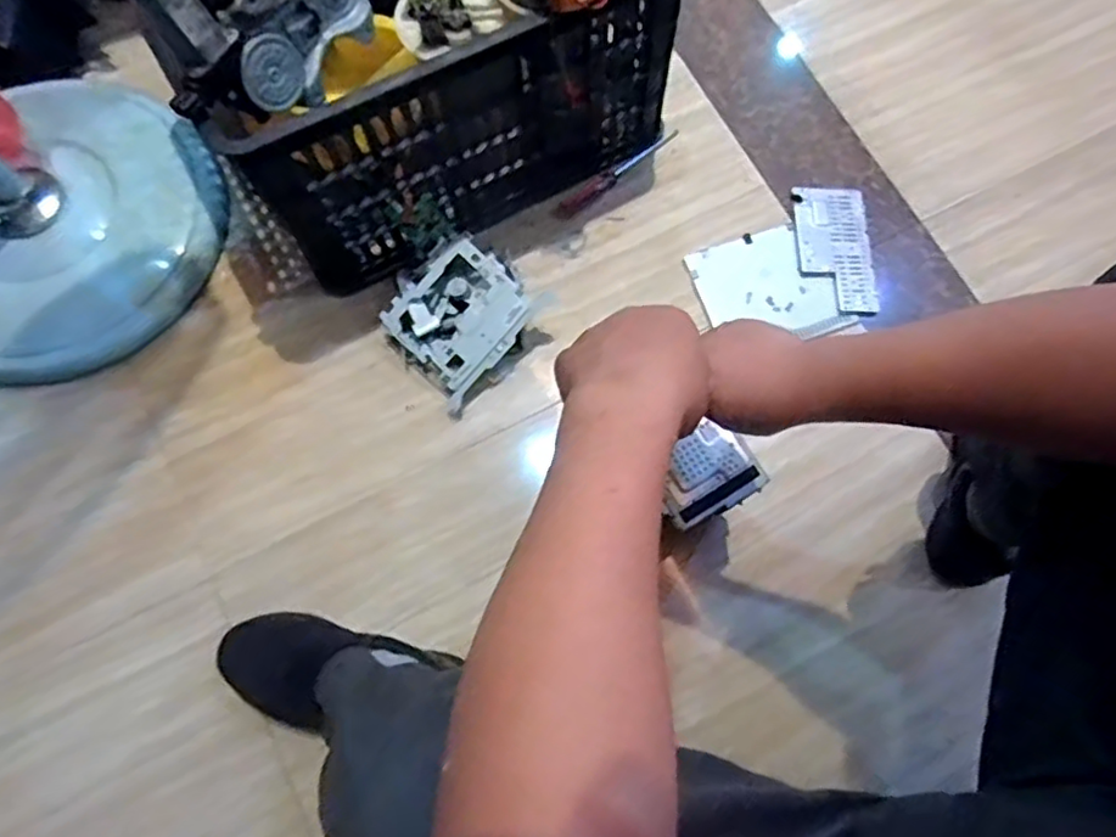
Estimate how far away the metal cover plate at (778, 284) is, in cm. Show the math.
Edge pixels: (683, 259), (863, 331)
Actual span across the view ≈ 24.6 cm
Span in the image = √((863 - 683)² + (331 - 259)²) = 194 px
Focal length ≈ 730 px
Depth = focal length × actual span / span in the image = 730 × 24.6 / 194 = 92.6 cm
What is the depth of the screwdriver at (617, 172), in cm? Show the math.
Edge pixels: (556, 218), (677, 129)
Actual span across the view ≈ 19.7 cm
Span in the image = √((677 - 556)² + (218 - 129)²) = 150 px
Depth = focal length × actual span / span in the image = 730 × 19.7 / 150 = 95.9 cm
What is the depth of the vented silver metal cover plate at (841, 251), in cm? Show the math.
Edge pixels: (824, 188), (844, 314)
Actual span across the view ≈ 16.7 cm
Span in the image = √((844 - 824)² + (314 - 188)²) = 128 px
Depth = focal length × actual span / span in the image = 730 × 16.7 / 128 = 95.2 cm
